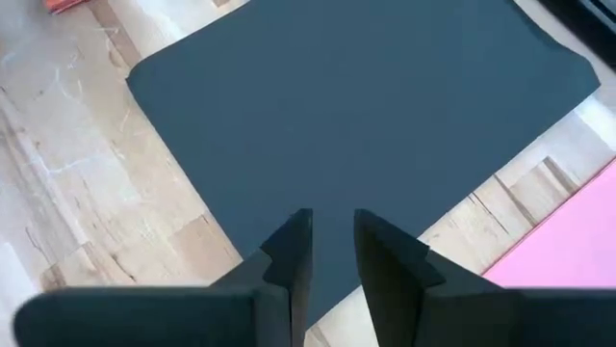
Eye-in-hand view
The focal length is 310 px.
To point straight at the black sheet located at column 341, row 105, the robot's hand shifts in its camera picture up.
In the camera picture, the jaws need to travel toward the pink sheet located at column 563, row 256 by going down.
The approach depth from the fingertips to the pink sheet located at column 563, row 256 is about 8.7 cm.
The pink sheet located at column 563, row 256 lies to the gripper's right.
With respect to the gripper tips, the lateral displacement of the black sheet located at column 341, row 105 is 1.5 cm right.
The depth of the black sheet located at column 341, row 105 is 24.0 cm.
